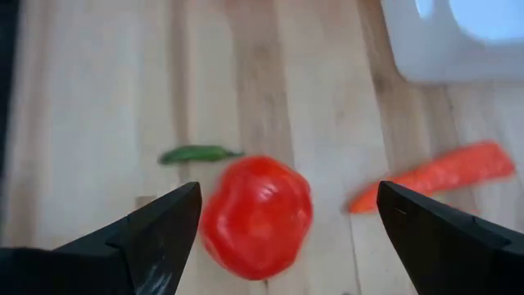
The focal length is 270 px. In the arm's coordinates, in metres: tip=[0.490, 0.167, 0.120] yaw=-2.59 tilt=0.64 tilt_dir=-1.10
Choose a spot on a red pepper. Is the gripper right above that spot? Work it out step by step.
Red pepper: at (257, 215)
Where the gripper would land: (275, 205)
Gap right in the image ≈ -0.012 m
Gap up in the image ≈ -0.006 m
Image right, in the arm's axes = (cos(yaw), sin(yaw)) = (cos(-2.59), sin(-2.59)) = (-0.852, -0.524)
Image up, in the arm's axes = (-sin(yaw), cos(yaw)) = (0.524, -0.852)
Move = gap right · image right + gap up · image up = -0.012 · (-0.852, -0.524) + (-0.006) · (0.524, -0.852) = (0.007, 0.011) m
Target = tip + move = (0.490, 0.167) + (0.007, 0.011) = (0.497, 0.178) m
Length of the move = √(0.007² + 0.011²) = 0.013 m
Lined up (within 0.02 m)? 0.013 < 0.02, so yes
